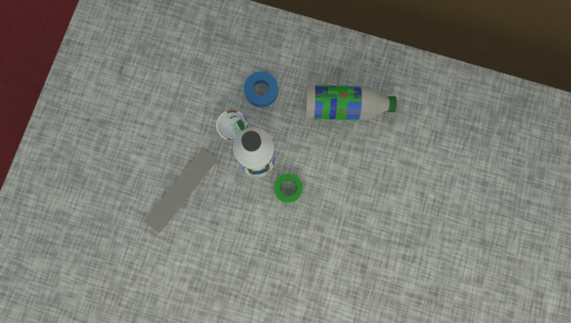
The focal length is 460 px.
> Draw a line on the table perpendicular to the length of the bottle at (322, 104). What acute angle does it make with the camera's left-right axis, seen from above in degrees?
90°
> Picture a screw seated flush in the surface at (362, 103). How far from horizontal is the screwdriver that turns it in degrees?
73°
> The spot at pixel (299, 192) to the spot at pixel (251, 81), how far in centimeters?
23.1 centimeters
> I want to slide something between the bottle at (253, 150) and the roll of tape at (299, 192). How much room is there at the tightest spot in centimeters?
2.1 centimeters
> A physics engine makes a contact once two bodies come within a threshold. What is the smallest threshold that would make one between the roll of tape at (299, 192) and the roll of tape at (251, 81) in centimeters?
13.9 centimeters
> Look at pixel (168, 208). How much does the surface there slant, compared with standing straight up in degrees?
90°
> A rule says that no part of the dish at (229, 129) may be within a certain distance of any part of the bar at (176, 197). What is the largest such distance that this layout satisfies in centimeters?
3.9 centimeters
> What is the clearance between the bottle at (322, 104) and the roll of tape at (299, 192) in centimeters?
10.7 centimeters
